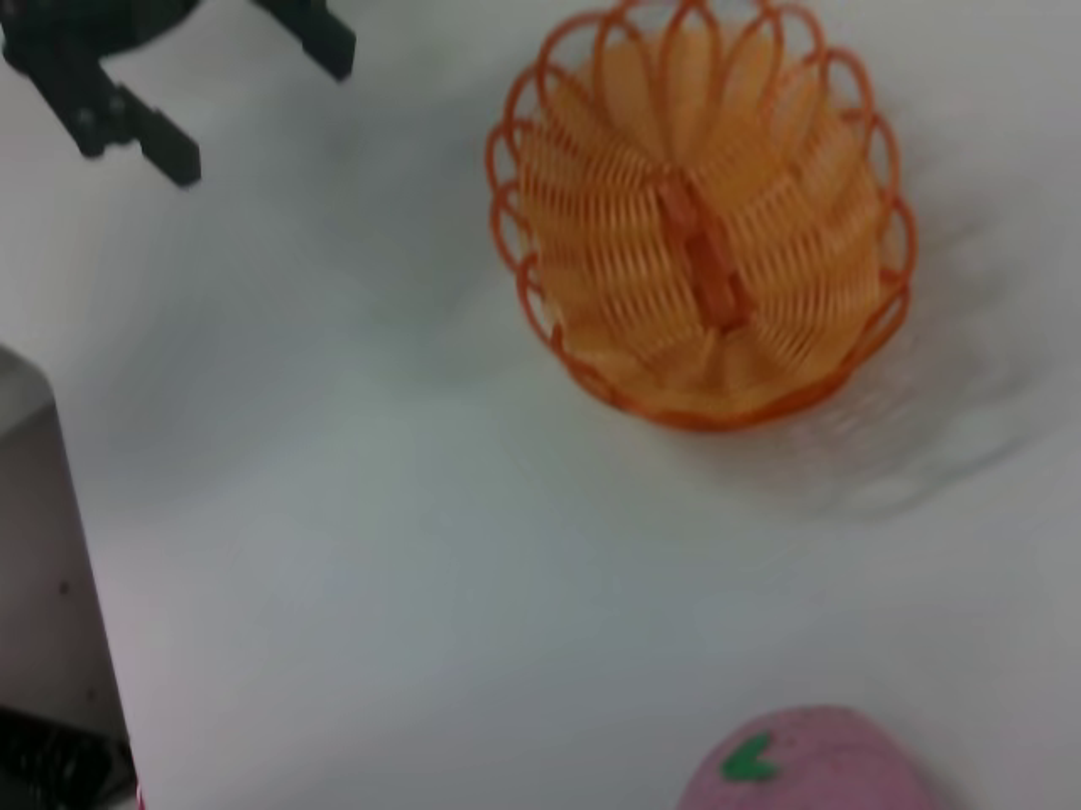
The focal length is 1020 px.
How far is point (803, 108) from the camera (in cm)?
35.9
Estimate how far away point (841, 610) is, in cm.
30.9
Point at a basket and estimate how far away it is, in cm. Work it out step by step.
Location: (715, 282)
Opposite edges: (510, 269), (897, 147)
Span in the image = √((897 - 510)² + (269 - 147)²) = 406 px
Physical span ≈ 14.7 cm
Depth = focal length · physical span / span in the image = 1020 · 14.7 / 406 = 36.9 cm
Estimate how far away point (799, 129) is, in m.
0.358
